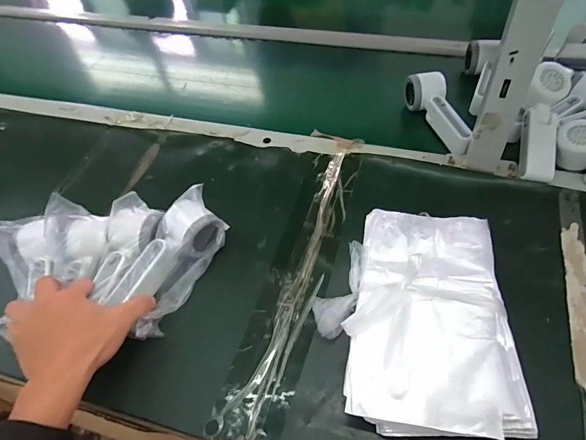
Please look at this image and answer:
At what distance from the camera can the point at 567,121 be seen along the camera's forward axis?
507mm

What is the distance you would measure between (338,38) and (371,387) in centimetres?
72.9

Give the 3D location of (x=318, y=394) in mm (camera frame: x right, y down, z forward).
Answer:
(26, 174, 382)

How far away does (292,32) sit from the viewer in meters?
0.843

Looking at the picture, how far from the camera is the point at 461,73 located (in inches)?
28.04

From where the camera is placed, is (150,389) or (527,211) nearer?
(150,389)

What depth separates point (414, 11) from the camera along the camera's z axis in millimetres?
1031

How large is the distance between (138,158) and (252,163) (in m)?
0.191

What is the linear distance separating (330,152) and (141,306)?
33.7 cm

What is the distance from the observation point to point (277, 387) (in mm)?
391

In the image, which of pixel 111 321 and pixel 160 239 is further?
pixel 160 239

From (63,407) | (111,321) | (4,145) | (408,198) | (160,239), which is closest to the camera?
(63,407)

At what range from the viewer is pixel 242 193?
1.834 ft

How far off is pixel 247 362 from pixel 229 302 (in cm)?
7.7

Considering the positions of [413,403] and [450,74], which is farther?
[450,74]

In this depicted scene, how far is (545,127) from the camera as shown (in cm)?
49.7

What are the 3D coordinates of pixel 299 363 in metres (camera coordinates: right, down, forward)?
(0.008, 0.150, 0.402)

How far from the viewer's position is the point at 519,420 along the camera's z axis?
313mm

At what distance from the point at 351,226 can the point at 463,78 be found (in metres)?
0.433

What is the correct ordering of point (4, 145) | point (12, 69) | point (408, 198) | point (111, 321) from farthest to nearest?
1. point (12, 69)
2. point (4, 145)
3. point (408, 198)
4. point (111, 321)

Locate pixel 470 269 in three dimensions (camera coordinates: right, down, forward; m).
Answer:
(0.189, 0.053, 0.392)

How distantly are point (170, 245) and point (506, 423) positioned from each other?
386 millimetres

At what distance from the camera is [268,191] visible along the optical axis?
559mm
